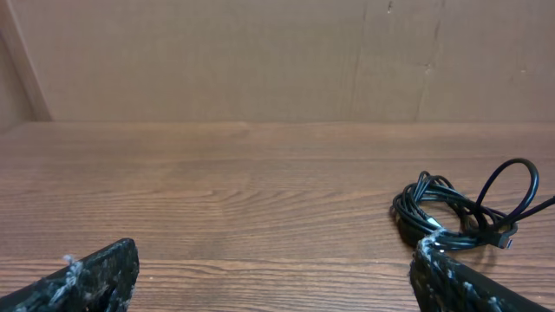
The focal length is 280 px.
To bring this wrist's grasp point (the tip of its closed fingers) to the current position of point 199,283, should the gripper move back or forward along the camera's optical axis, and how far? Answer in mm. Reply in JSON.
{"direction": "forward", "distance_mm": 180}

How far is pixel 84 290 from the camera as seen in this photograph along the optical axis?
70 millimetres

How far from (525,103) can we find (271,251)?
0.651 meters

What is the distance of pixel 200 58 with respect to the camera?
0.556 m

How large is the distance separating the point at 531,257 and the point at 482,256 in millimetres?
50

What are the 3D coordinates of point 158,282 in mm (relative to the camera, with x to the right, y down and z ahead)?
(-120, 125, 278)

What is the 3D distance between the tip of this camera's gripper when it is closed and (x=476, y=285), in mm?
56

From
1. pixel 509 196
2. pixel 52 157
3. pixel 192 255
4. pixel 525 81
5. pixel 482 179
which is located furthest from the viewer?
pixel 525 81

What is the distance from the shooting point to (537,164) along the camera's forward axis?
1.507 ft

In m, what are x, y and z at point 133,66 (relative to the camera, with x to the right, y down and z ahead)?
(-0.292, -0.182, 0.564)

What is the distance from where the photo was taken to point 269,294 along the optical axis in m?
0.266

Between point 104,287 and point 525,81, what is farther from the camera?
point 525,81

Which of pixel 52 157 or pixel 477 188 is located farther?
pixel 52 157

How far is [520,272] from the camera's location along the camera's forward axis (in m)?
0.283

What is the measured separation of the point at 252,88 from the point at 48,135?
0.427 meters

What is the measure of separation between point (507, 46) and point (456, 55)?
0.317 feet

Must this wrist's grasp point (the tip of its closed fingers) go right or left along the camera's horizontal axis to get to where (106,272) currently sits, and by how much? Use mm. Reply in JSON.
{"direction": "left", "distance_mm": 47}

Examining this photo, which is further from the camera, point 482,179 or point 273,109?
point 273,109

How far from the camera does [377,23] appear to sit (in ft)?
1.726

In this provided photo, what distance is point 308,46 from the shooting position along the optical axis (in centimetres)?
54.5

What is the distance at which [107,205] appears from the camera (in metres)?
0.377

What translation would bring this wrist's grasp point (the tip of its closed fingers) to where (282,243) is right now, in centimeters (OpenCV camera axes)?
(0.5, 6.5, 22.5)

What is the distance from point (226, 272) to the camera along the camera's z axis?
0.287 meters

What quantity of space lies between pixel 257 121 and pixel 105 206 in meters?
0.338

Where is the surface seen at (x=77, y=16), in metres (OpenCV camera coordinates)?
(-0.376, -0.262, 0.521)

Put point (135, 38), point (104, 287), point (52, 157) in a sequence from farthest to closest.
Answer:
point (135, 38) → point (52, 157) → point (104, 287)

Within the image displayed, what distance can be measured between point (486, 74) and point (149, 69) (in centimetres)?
68.5
